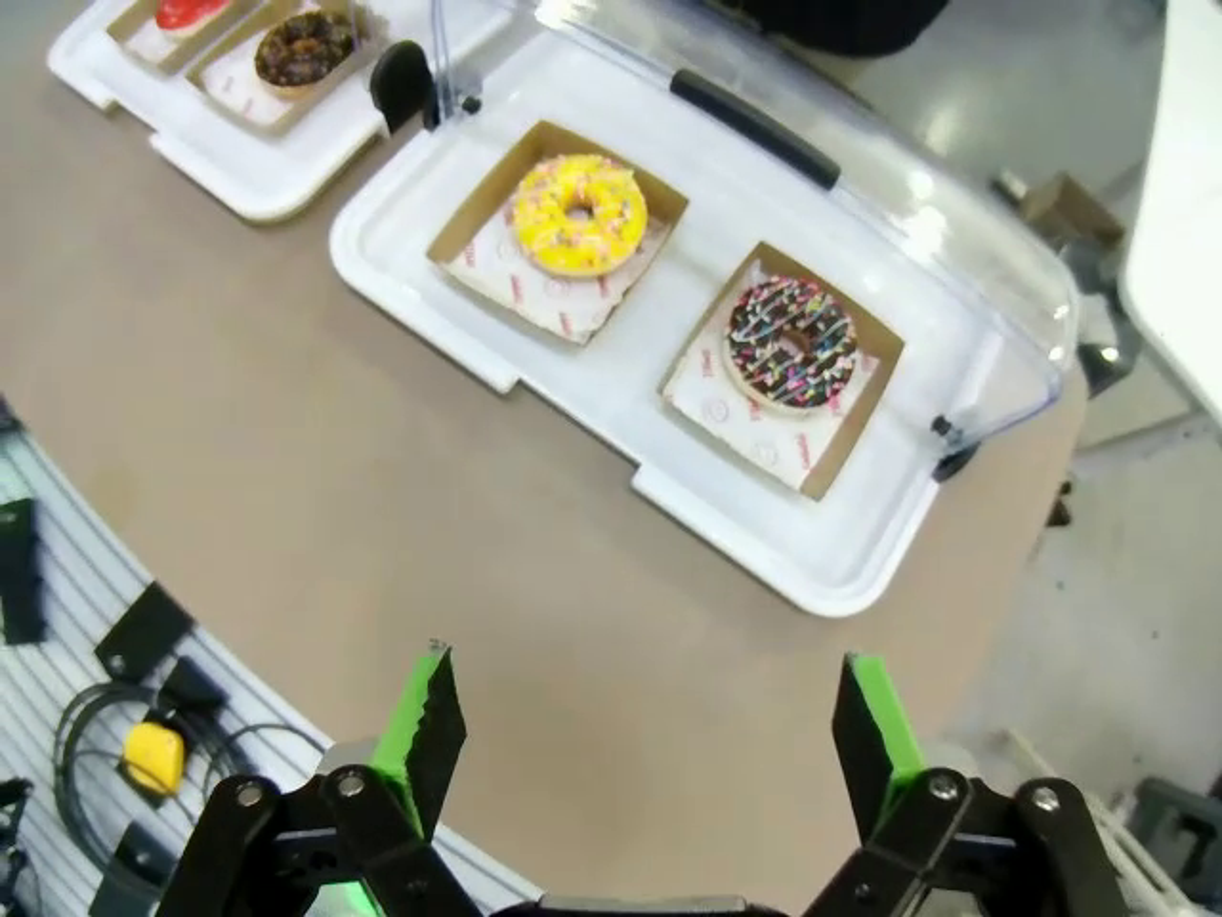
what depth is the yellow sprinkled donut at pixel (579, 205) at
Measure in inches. 18.5 inches
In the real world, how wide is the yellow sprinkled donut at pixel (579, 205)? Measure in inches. 3.6 inches
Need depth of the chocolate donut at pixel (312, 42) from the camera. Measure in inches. 18.2 inches
